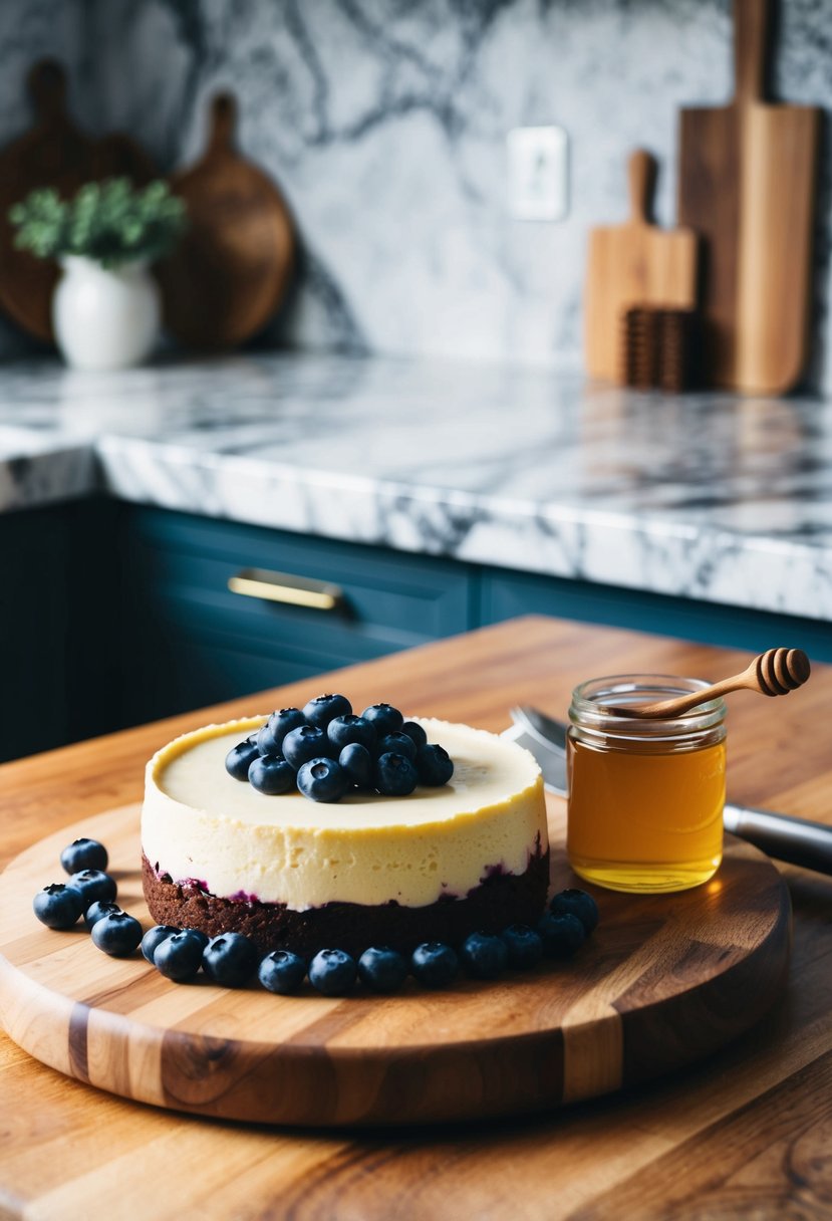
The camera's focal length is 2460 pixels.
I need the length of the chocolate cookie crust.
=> Measured along its longest side, the chocolate cookie crust is about 15.9 cm.
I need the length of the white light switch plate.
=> Measured along its longest side, the white light switch plate is about 9.6 cm.
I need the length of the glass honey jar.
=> Measured along its longest side, the glass honey jar is about 9.5 cm.
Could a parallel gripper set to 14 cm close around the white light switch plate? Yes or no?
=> Yes
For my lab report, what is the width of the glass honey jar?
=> The glass honey jar has a width of 6.7 cm.
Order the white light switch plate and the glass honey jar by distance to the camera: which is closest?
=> Of the white light switch plate and the glass honey jar, the camera is closer to the glass honey jar.
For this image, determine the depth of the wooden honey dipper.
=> The wooden honey dipper has a depth from the camera of 101.2 cm.
